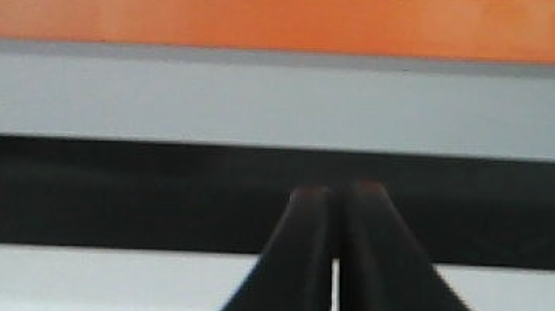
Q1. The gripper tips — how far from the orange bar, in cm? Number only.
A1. 10.5

